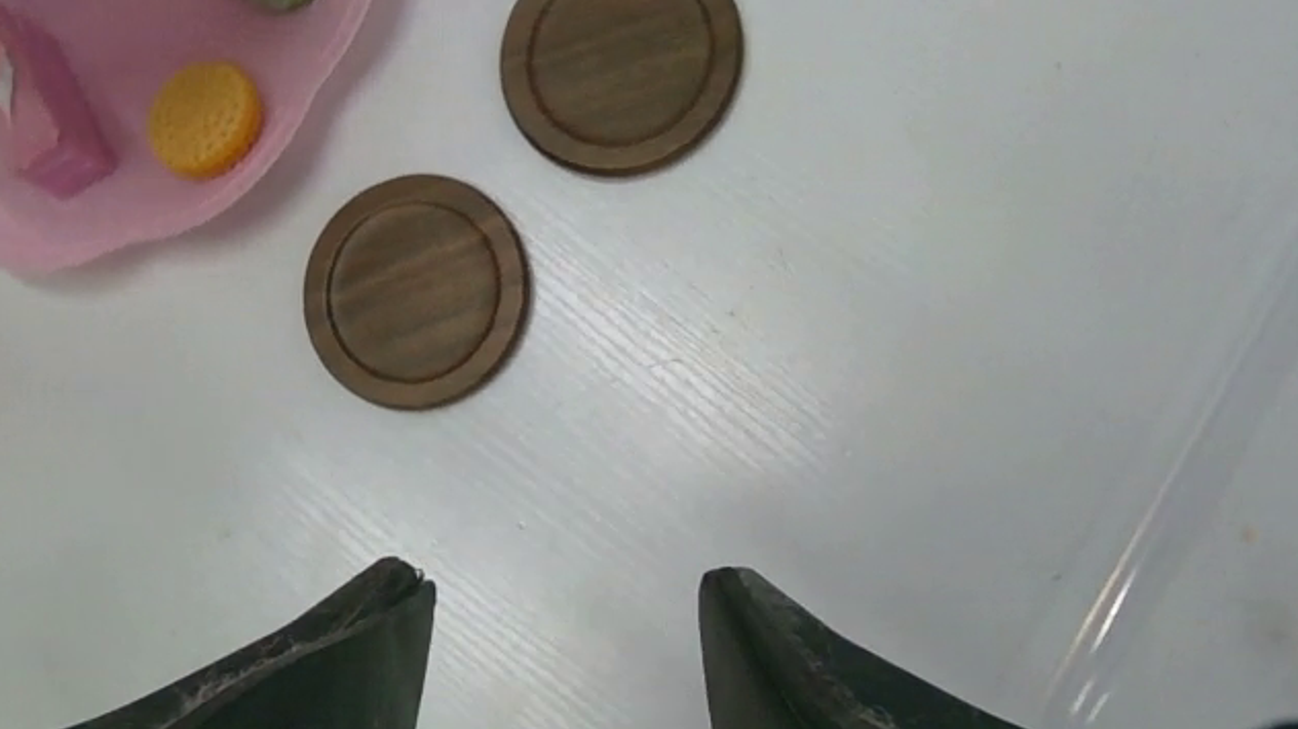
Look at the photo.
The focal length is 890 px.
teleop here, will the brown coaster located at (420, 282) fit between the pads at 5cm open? no
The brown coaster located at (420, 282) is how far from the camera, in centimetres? 33.6cm
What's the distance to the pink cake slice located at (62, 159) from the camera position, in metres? 0.343m
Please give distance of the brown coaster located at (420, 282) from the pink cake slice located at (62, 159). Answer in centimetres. 15.0cm
